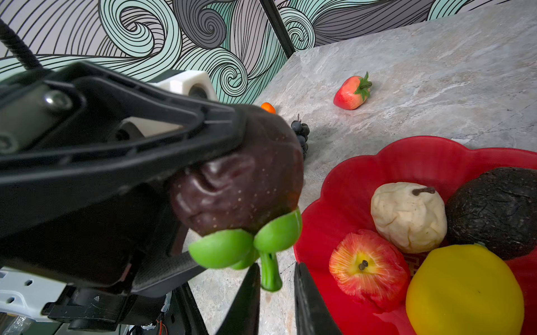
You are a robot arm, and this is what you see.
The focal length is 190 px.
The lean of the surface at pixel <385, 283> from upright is 54°.
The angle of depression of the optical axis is 40°.
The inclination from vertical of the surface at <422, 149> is 51°.
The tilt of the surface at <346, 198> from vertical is 45°.
